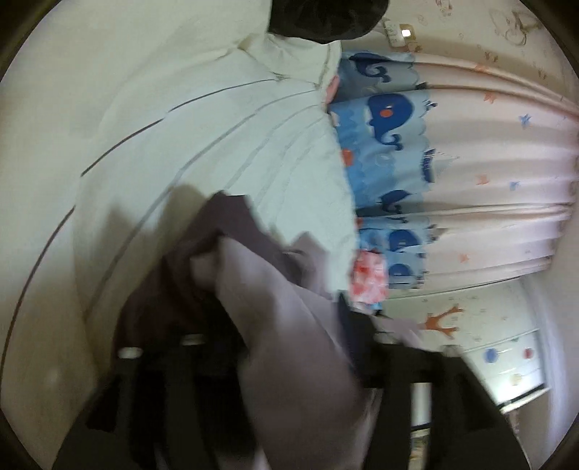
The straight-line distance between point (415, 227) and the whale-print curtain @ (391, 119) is 57 centimetres.
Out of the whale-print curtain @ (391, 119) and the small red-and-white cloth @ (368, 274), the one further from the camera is the small red-and-white cloth.
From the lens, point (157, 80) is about 10 centimetres away.
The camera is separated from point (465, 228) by 101 centimetres.
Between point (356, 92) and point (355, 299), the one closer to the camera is point (356, 92).
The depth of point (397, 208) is 115 centimetres.
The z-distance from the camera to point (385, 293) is 121 centimetres.
